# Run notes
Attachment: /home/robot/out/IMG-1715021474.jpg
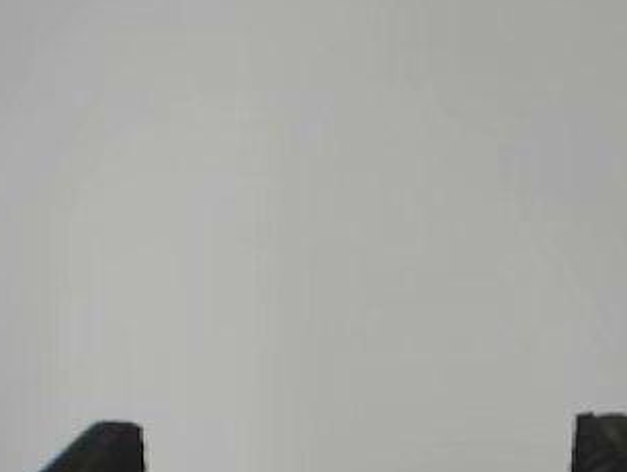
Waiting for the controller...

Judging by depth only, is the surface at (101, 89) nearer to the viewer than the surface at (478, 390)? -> Nope
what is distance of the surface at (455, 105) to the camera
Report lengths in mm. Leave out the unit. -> 554
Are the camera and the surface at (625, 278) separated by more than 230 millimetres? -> Yep
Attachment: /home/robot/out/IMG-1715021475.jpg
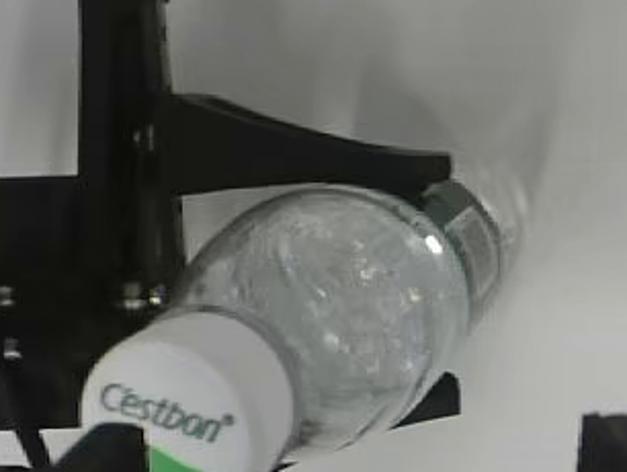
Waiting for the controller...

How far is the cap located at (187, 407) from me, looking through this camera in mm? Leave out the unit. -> 169
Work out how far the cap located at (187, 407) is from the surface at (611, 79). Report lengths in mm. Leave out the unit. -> 212
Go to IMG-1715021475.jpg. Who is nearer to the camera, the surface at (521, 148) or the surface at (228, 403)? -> surface at (228, 403)
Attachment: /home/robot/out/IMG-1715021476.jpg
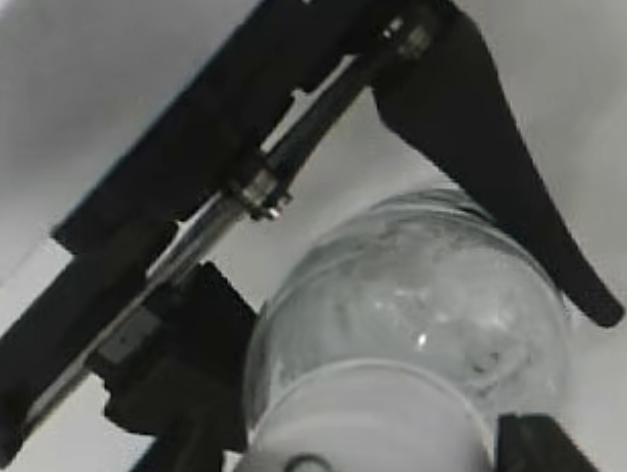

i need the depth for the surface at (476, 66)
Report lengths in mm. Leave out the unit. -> 216
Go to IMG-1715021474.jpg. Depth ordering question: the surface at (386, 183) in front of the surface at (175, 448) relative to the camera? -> Nope
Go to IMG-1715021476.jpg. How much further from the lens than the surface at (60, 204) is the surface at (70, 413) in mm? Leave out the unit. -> 196
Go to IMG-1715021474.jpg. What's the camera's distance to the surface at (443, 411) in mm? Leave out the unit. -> 428
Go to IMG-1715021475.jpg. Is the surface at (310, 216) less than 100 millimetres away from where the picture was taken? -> Nope
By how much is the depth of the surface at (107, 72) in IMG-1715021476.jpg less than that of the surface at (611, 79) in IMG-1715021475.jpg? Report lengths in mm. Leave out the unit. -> 196
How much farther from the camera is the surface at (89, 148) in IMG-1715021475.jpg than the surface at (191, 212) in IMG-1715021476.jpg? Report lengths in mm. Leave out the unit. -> 68
